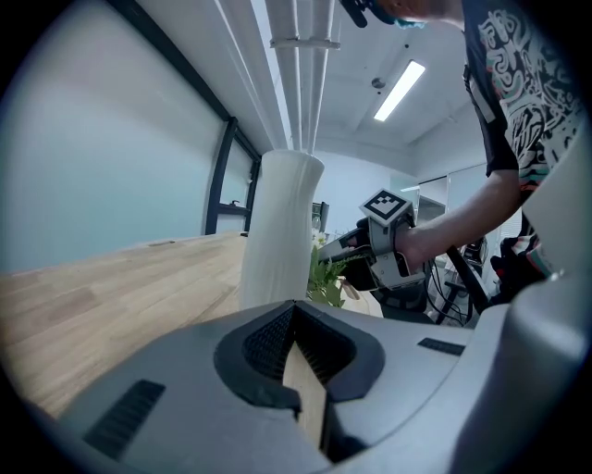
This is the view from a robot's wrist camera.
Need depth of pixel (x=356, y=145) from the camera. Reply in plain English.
Approximately 9.2 feet.
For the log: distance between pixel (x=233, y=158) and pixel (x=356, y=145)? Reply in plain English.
They're about 9.3 feet apart.
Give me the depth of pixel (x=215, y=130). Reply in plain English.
Looks like 3.2 feet.
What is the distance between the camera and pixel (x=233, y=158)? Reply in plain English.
It's 4.5 feet away.
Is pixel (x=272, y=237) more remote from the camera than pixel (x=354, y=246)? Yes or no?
no
